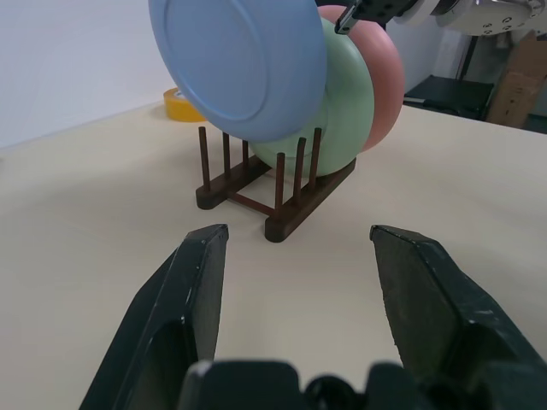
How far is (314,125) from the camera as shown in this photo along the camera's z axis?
0.350m

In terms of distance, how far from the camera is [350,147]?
0.354m

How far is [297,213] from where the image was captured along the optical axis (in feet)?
1.138

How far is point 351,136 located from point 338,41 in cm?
9.1

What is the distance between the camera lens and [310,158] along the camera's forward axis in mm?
376

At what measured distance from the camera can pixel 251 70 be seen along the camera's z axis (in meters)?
0.258

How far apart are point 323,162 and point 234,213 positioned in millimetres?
112

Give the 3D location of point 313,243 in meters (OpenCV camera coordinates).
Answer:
(0.041, 0.032, 0.334)

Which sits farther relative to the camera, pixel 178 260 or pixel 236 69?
pixel 236 69

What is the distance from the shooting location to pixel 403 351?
0.265ft

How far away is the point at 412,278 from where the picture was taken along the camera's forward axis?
77 millimetres

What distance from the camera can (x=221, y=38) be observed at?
10.02 inches

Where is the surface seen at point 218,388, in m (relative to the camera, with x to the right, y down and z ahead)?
(-0.008, 0.027, 0.052)

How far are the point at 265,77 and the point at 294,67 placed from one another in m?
0.023

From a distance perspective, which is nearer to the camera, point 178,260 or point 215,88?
point 178,260

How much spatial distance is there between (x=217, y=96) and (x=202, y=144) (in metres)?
0.061

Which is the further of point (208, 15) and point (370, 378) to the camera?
point (208, 15)

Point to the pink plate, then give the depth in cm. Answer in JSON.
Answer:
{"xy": [386, 80], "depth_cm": 35.8}
